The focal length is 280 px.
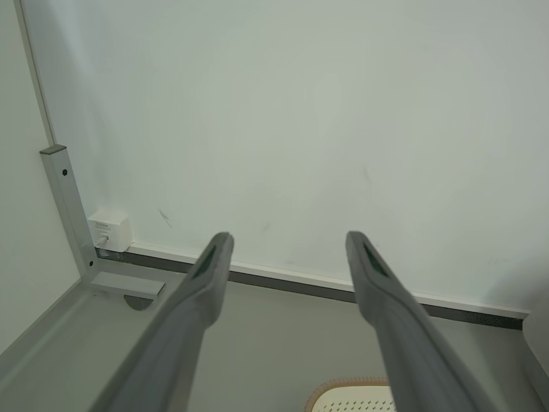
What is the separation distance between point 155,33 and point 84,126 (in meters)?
0.273

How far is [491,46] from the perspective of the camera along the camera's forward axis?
458 millimetres

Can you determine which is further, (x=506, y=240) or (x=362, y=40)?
(x=506, y=240)

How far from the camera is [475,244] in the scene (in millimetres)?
627

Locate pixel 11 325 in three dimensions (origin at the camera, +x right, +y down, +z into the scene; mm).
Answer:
(-465, 211, 469)

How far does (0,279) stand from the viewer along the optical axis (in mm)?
444

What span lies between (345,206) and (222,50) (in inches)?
15.91

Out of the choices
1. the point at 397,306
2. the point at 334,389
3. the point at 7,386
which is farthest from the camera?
the point at 7,386

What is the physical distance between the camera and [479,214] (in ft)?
1.945

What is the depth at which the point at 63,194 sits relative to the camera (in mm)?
533

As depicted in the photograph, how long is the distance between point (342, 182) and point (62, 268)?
619 mm

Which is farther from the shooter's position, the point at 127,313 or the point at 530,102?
the point at 127,313

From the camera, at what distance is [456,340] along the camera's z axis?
666 mm

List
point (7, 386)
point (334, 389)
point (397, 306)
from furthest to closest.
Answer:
point (7, 386), point (334, 389), point (397, 306)

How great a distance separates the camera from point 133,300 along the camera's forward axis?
0.652 m

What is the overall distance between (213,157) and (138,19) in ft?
0.941

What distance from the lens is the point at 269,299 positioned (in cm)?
74.1

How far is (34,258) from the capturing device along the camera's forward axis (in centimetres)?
50.4

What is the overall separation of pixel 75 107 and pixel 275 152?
1.498ft

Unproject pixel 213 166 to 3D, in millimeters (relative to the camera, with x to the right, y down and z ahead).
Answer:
(-136, -88, 635)

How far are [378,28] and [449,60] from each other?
0.449ft

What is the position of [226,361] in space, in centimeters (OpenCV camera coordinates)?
(-10.3, 33.3, 57.9)

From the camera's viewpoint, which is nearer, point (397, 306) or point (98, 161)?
point (397, 306)
